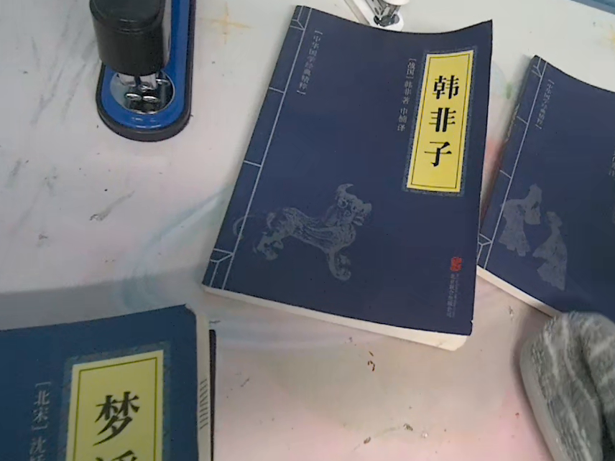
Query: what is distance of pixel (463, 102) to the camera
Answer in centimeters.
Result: About 27.3 centimeters
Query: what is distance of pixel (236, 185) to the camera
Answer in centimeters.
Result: About 26.4 centimeters
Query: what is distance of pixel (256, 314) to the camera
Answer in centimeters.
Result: About 24.4 centimeters
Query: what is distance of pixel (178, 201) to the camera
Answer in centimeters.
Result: About 26.4 centimeters
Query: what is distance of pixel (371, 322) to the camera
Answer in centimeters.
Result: About 23.7 centimeters
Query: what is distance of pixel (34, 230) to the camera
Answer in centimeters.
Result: About 25.0 centimeters
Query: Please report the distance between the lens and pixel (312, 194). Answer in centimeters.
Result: About 26.4 centimeters
